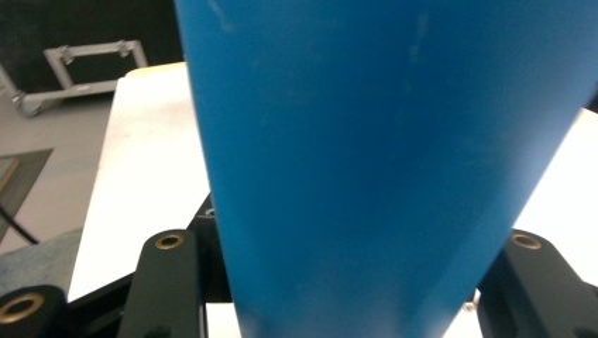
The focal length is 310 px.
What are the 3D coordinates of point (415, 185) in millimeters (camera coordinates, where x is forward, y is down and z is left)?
(44, 2, -17)

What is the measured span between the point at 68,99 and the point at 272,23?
261.7cm

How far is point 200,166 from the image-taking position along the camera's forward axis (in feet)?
0.971

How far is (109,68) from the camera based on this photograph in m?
1.916

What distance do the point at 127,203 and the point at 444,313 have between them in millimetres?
261

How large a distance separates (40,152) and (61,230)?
0.681 metres

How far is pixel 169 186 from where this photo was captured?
275mm

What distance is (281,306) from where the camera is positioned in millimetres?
62

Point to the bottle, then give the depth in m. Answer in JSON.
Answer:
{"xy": [381, 162], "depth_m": 0.042}

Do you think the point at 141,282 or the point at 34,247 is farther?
the point at 34,247

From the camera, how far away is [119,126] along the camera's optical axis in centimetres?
35.8

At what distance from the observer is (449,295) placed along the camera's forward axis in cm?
6.3

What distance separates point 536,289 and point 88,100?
8.251ft

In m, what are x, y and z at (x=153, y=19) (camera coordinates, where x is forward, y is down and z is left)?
(1.808, -0.890, 0.864)

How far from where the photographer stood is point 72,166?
1.477m

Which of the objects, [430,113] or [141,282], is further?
[141,282]

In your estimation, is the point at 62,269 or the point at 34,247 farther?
the point at 34,247

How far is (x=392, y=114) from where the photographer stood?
0.038 metres
